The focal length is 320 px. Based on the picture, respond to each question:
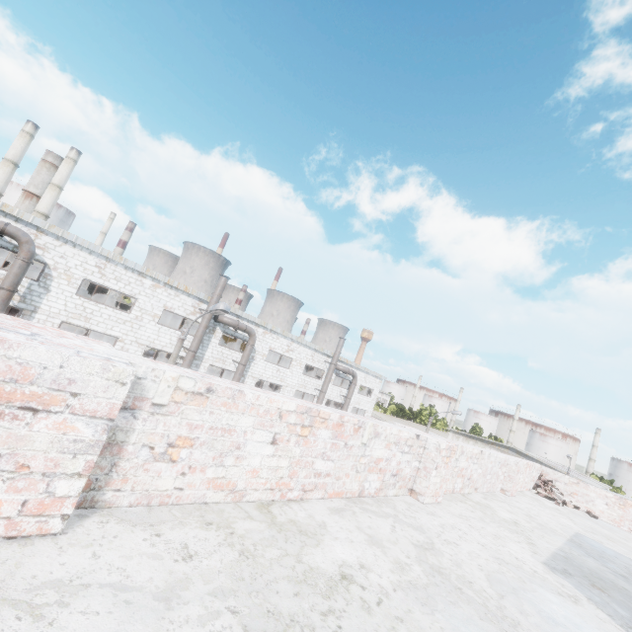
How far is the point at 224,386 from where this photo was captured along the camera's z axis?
2.15m

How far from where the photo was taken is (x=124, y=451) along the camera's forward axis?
178 cm

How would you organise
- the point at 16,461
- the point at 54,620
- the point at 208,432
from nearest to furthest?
the point at 54,620
the point at 16,461
the point at 208,432

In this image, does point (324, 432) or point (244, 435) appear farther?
point (324, 432)

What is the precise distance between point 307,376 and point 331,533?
27.5 meters

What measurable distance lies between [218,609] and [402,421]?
6977 cm

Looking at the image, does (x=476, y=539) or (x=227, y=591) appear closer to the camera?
(x=227, y=591)

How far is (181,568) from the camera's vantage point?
60.4 inches

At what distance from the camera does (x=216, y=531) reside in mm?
1918

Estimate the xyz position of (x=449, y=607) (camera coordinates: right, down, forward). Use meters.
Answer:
(0.87, 1.89, 2.05)

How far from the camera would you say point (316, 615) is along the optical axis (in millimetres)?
1561

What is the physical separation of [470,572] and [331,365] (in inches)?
1086

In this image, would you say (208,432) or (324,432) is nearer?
(208,432)

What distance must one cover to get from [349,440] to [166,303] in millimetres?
19985

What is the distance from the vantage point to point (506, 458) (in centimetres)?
719

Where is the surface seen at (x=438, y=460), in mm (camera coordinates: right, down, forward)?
(1637, 1926, 4207)

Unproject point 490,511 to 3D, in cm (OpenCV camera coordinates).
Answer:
(280, 313, 507)

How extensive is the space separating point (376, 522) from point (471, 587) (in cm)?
83

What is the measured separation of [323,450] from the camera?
2920mm

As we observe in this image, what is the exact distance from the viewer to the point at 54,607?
1138 mm

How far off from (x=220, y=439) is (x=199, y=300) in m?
21.0

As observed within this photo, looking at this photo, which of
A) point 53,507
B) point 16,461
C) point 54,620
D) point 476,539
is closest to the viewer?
point 54,620

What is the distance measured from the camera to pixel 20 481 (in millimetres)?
1336
